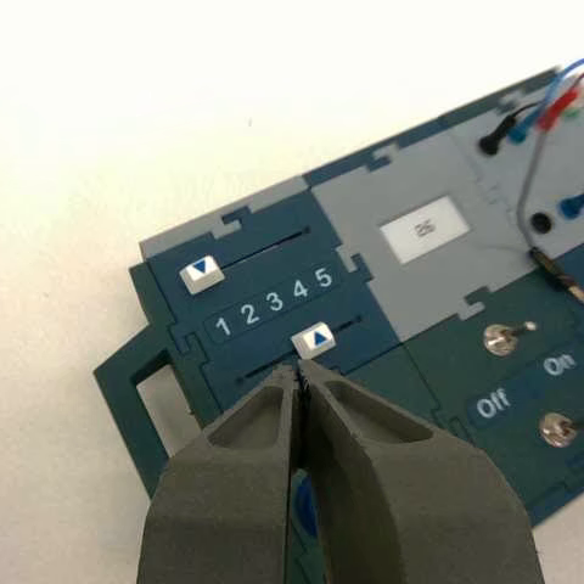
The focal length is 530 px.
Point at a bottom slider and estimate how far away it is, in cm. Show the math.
Position in the image: (315, 340)
Opposite edges: (296, 350), (332, 332)
Apparent span = √((332 − 296)² + (350 − 332)²) = 40 px
Physical span ≈ 2.0 cm
Distance from the camera = focal length × physical span / apparent span = 530 × 2.0 / 40 = 26.5 cm
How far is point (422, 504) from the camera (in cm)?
7.1
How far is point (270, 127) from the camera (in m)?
0.411
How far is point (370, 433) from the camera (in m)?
0.093
